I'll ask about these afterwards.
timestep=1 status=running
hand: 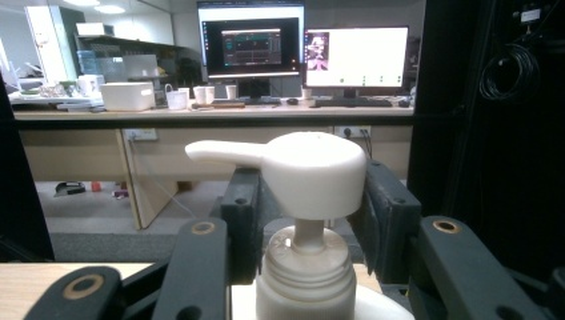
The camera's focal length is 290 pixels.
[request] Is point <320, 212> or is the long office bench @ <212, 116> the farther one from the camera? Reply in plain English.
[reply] The long office bench @ <212, 116> is further away.
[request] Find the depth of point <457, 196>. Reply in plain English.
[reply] Somewhere near 117.9 centimetres.
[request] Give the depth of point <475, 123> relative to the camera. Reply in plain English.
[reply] Point <475, 123> sits about 106.5 centimetres away.
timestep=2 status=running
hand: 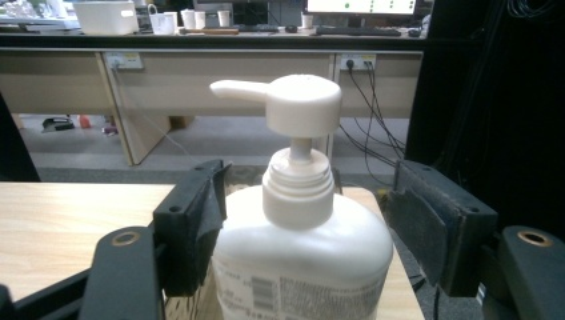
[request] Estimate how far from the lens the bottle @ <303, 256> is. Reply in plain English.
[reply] About 13.2 centimetres from the camera.
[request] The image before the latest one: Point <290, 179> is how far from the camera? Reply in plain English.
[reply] Somewhere near 8.3 centimetres.
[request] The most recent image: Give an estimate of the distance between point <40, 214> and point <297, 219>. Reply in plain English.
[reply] Straight line: 46.8 centimetres.
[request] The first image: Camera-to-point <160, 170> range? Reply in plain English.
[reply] About 170.6 centimetres from the camera.
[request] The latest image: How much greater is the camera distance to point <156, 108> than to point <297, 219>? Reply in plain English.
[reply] 148.7 centimetres.
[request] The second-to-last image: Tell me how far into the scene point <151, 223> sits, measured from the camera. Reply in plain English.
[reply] Roughly 188.9 centimetres from the viewpoint.
